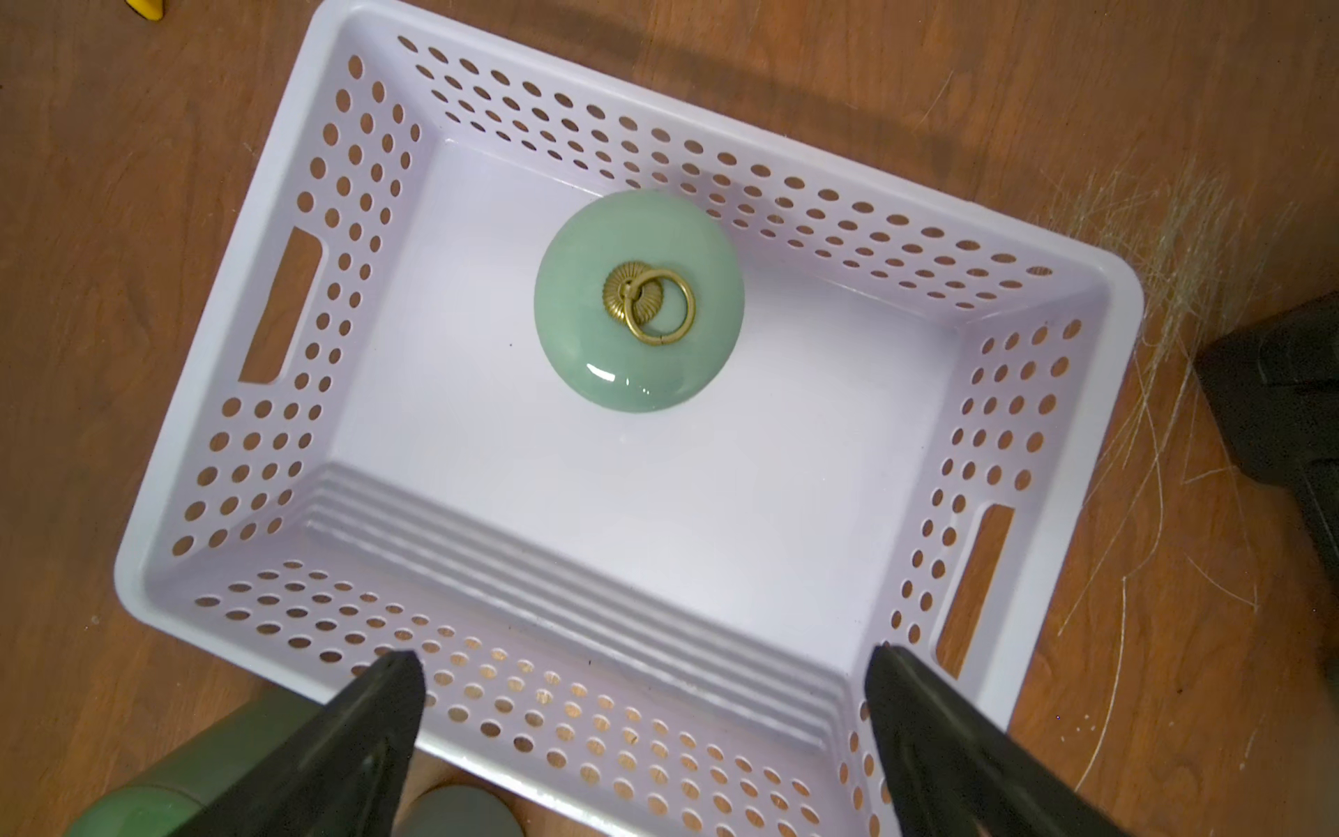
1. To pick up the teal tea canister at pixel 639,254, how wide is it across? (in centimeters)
7.7 cm.
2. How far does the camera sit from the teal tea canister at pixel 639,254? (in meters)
0.165 m.
